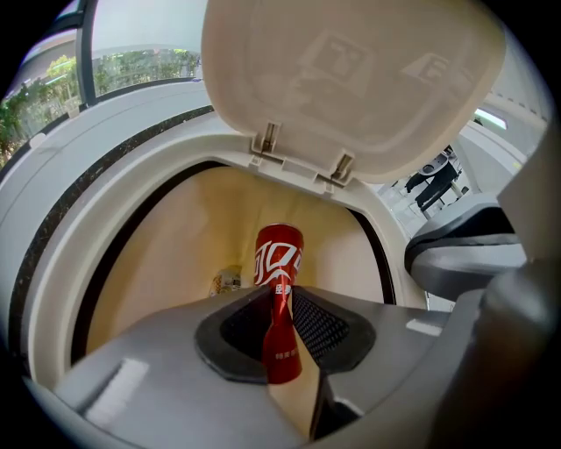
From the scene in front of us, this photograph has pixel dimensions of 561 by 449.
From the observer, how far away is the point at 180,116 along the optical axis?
85.0cm

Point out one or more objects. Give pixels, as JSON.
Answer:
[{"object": "small scrap", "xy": [226, 281]}, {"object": "lid", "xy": [351, 80]}, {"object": "bin", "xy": [167, 238]}, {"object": "can", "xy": [279, 255]}]

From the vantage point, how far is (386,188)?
1.992ft
